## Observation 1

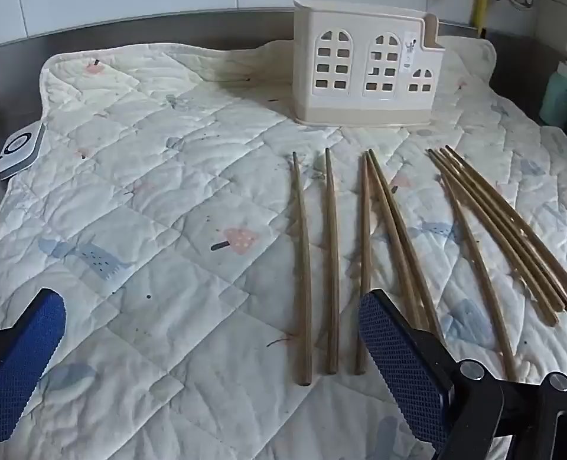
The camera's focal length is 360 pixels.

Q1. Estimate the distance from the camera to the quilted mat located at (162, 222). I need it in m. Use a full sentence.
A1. The estimated depth of the quilted mat located at (162, 222) from the camera is 0.287 meters.

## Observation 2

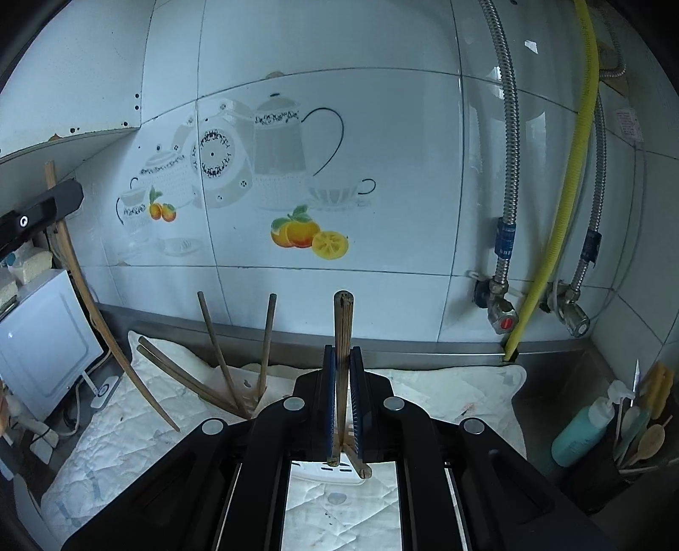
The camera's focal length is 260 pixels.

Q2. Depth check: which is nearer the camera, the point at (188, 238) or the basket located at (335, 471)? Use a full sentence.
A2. Weighing the point at (188, 238) against the basket located at (335, 471) for camera distance, the nearer is the basket located at (335, 471).

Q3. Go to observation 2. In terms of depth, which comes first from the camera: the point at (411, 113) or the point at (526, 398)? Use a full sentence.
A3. Looking at the point at (411, 113) and the point at (526, 398), the camera sits closer to the point at (411, 113).

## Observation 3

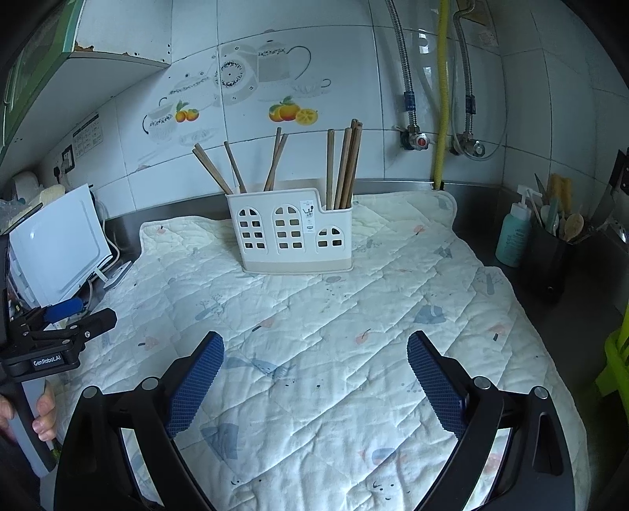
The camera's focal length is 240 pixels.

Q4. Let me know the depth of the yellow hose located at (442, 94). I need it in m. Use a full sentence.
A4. From the look of it, the yellow hose located at (442, 94) is 0.334 meters from the camera.

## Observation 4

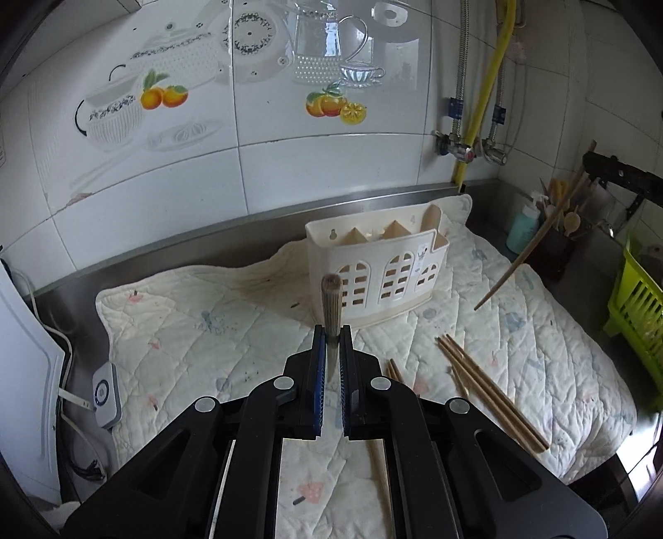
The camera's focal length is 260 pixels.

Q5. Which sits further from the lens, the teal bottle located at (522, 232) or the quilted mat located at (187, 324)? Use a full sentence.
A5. Comparing the quilted mat located at (187, 324) with the teal bottle located at (522, 232), the object at greater depth is the teal bottle.

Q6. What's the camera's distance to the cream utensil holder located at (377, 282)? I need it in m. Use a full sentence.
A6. The cream utensil holder located at (377, 282) lies at roughly 0.305 meters from the camera.

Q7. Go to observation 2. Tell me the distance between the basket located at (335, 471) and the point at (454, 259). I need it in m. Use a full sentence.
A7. The vector from the basket located at (335, 471) to the point at (454, 259) has a length of 0.293 meters.

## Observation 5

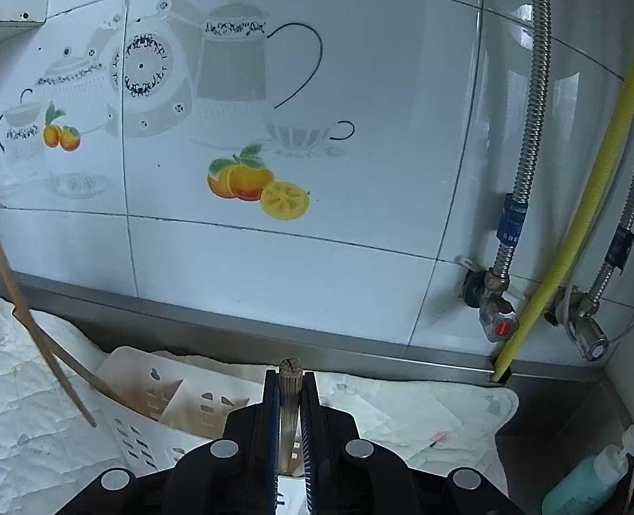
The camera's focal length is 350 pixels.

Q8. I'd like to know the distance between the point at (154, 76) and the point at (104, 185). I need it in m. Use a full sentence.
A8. In the real scene, the point at (154, 76) and the point at (104, 185) are separated by 0.134 meters, point to point.

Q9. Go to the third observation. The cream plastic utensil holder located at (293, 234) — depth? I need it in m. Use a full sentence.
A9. In camera coordinates, the cream plastic utensil holder located at (293, 234) has a depth of 0.365 meters.

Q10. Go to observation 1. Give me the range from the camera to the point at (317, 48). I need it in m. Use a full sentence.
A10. The point at (317, 48) has a depth from the camera of 0.363 meters.

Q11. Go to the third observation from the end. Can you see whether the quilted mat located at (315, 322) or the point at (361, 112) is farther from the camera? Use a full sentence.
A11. In terms of distance to the camera, between the quilted mat located at (315, 322) and the point at (361, 112) the larger belongs to the point at (361, 112).

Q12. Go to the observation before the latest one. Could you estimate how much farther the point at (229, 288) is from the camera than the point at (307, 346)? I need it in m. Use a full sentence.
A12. Compared with the point at (307, 346), the point at (229, 288) is farther from the lens by 0.060 meters.

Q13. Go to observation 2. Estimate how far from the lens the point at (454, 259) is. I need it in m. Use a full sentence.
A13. From the lens, the point at (454, 259) is about 0.301 meters away.

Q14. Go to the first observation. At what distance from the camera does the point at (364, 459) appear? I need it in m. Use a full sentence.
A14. The image puts the point at (364, 459) at a depth of 0.170 meters.

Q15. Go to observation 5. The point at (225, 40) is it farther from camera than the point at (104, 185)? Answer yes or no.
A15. No

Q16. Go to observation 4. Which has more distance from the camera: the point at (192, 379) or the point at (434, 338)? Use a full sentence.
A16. Of the point at (434, 338) and the point at (192, 379), the one farther from the camera is the point at (434, 338).

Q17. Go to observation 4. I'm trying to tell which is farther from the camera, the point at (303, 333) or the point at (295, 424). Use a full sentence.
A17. Of the point at (303, 333) and the point at (295, 424), the one with the larger depth is the point at (303, 333).

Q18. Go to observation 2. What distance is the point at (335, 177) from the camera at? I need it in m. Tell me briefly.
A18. The scene depth at the point at (335, 177) is 0.278 meters.

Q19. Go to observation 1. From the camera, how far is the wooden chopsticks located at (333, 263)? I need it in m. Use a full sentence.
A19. The wooden chopsticks located at (333, 263) appear at a camera distance of 0.270 meters.

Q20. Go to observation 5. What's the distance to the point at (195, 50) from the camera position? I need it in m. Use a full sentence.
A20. Seen from the camera, the point at (195, 50) lies at a depth of 0.267 meters.

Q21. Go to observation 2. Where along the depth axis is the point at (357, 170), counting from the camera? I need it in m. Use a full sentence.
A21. Measured from the camera, the point at (357, 170) is 0.271 meters away.

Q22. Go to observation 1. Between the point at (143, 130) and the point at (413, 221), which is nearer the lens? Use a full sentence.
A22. The point at (413, 221) and the point at (143, 130) differ in depth, and the closer of them is the point at (413, 221).

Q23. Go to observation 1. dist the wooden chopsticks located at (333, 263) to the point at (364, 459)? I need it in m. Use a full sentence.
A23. The wooden chopsticks located at (333, 263) and the point at (364, 459) are 0.143 meters apart.

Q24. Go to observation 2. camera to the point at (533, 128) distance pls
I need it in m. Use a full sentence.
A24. The z-distance from the camera to the point at (533, 128) is 0.200 meters.

